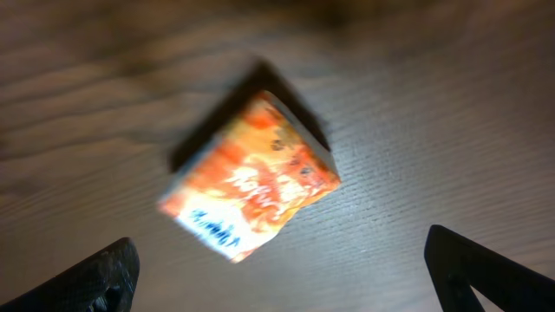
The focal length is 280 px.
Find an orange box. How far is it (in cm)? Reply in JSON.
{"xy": [251, 177], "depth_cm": 12.2}
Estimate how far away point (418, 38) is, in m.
0.125
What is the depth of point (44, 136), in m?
0.145
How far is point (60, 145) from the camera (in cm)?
14.7
